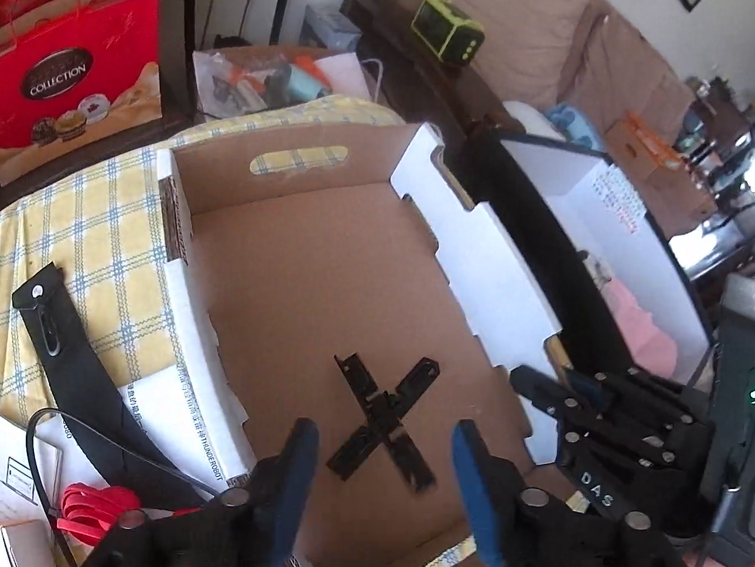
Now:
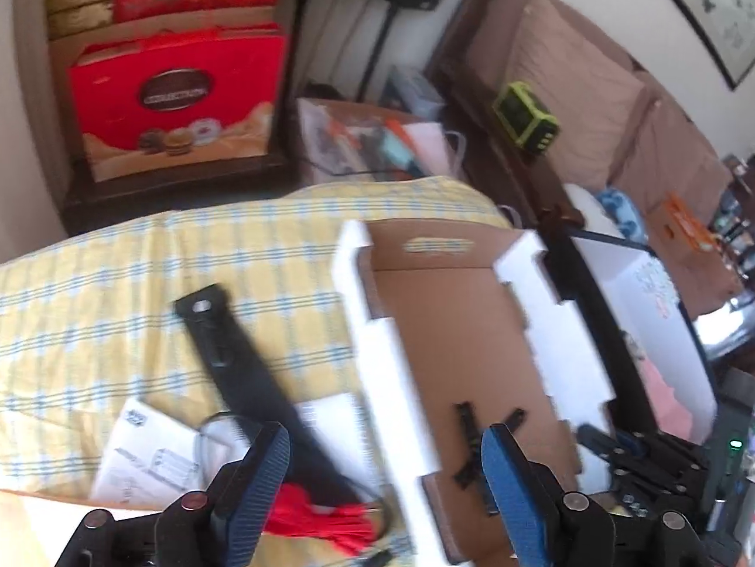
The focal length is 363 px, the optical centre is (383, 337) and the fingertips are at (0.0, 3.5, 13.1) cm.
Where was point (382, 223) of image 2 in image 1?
[202, 144]
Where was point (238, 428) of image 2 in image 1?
[64, 425]
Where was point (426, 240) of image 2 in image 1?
[277, 155]
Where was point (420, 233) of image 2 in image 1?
[266, 148]
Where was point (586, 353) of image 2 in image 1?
[517, 273]
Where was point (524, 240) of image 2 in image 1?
[418, 136]
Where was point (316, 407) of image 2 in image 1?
[145, 387]
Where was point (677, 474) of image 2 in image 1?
[662, 430]
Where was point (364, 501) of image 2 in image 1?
[203, 500]
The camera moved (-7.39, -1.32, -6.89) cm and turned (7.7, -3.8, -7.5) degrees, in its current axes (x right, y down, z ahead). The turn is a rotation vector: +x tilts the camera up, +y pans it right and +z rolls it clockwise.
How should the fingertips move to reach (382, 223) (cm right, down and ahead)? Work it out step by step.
Match in image 1: (202, 144)
Lens distortion: too large to triangulate
Depth by eye ≈ 25.0 cm
Right of the camera ≈ -0.1 cm
Down from the camera ≈ -8.2 cm
Offset = (right, down, depth) - fingertips = (-0.1, -8.2, 25.0) - (0.0, 3.5, 13.1) = (-0.1, -11.7, 11.9) cm
If I closed now, would that point be between the fingertips? no
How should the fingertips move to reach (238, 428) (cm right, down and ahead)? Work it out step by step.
Match in image 1: (64, 425)
Lens distortion: too large to triangulate
Depth by eye ≈ 20.6 cm
Right of the camera ≈ -8.9 cm
Down from the camera ≈ 5.6 cm
Offset = (right, down, depth) - fingertips = (-8.9, 5.6, 20.6) - (0.0, 3.5, 13.1) = (-8.9, 2.1, 7.5) cm
If I closed now, would that point be between the fingertips? no
